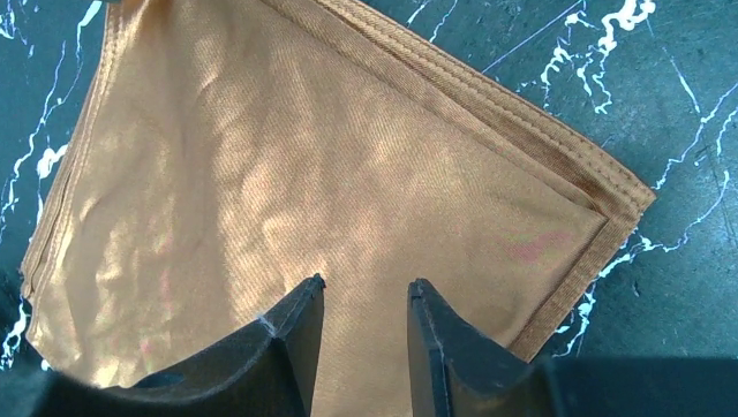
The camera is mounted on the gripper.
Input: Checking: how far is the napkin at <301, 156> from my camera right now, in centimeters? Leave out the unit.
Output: 20.6
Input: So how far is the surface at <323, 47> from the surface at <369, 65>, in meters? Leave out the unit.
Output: 0.023
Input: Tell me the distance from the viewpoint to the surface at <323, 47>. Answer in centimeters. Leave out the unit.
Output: 19.7
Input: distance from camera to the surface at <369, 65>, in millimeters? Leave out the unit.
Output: 187
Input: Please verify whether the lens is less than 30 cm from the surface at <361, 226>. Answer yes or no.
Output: Yes.
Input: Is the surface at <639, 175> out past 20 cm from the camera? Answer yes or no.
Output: No.
